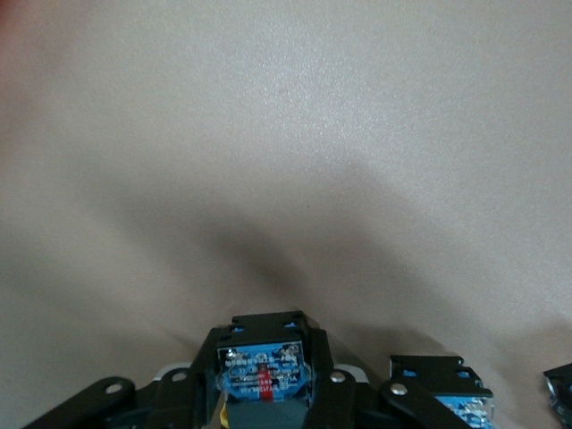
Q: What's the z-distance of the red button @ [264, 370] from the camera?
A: Around 0.131 m.
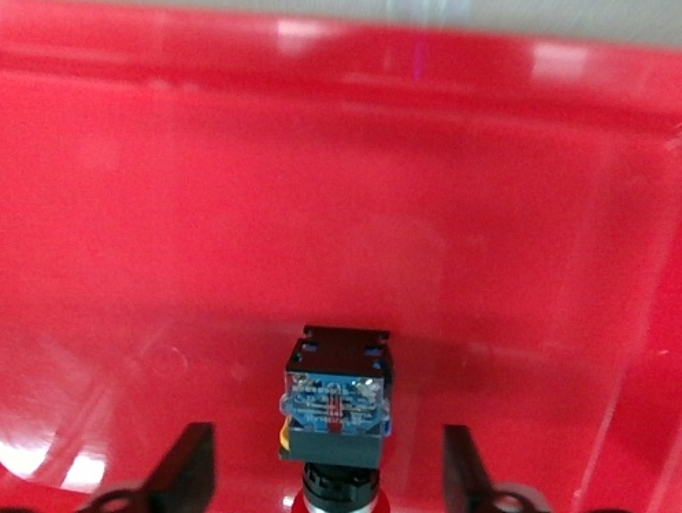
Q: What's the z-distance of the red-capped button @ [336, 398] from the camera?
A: Around 0.179 m.
